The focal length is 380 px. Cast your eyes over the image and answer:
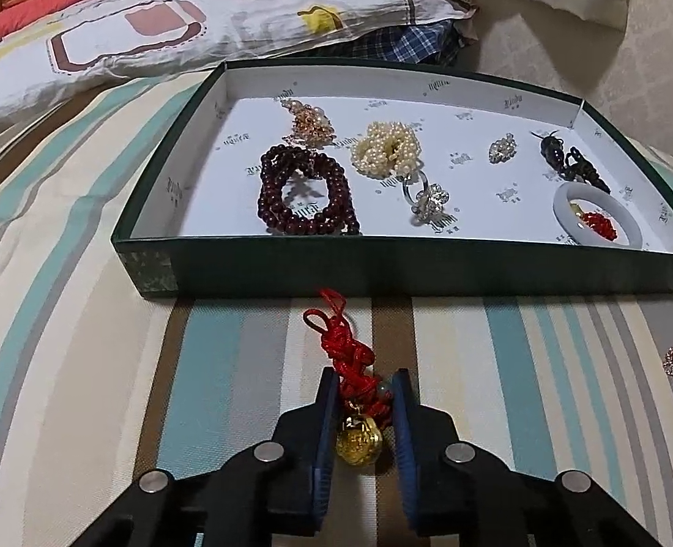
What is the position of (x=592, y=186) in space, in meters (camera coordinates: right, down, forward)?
(0.175, -0.062, 0.213)

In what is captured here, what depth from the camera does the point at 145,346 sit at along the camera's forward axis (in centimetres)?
13.2

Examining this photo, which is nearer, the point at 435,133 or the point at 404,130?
the point at 404,130

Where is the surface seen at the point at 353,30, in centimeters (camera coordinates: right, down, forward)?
(2.3, -45.5, 60.3)

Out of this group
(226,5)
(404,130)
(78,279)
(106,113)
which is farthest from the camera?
(226,5)

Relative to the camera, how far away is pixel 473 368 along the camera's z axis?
134 millimetres

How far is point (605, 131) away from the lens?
25.2 centimetres

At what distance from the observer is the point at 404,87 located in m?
0.278

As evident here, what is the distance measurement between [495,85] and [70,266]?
1.089 ft

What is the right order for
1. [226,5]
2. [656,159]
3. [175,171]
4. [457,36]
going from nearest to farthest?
1. [175,171]
2. [656,159]
3. [226,5]
4. [457,36]

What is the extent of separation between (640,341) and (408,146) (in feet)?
0.551

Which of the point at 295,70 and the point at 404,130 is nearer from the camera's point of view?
the point at 404,130

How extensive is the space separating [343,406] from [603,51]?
0.907 meters

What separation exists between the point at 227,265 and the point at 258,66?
20.6 cm

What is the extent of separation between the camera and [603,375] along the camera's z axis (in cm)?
13.1

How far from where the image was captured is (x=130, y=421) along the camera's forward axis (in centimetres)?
11.2

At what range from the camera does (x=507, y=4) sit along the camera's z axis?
2.184 ft

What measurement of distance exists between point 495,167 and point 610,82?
713 millimetres

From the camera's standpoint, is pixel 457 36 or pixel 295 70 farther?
pixel 457 36

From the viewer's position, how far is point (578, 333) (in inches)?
5.75

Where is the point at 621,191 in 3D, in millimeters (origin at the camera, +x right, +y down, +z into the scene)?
(226, -69, 234)

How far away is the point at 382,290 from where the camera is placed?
0.493 ft

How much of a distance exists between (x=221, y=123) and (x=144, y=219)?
0.132m
